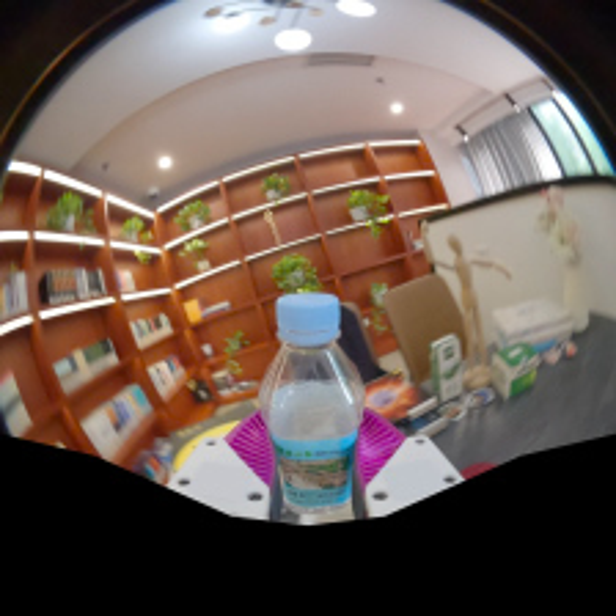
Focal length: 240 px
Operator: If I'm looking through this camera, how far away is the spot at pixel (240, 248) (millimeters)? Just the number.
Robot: 2212
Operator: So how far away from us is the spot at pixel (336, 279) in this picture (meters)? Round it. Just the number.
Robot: 2.31
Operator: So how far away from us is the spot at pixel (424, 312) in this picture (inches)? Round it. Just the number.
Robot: 40
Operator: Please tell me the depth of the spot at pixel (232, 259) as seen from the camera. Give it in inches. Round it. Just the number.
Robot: 93
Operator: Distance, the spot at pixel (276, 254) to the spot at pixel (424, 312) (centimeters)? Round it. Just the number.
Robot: 172
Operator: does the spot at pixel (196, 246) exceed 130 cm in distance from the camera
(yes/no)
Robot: yes
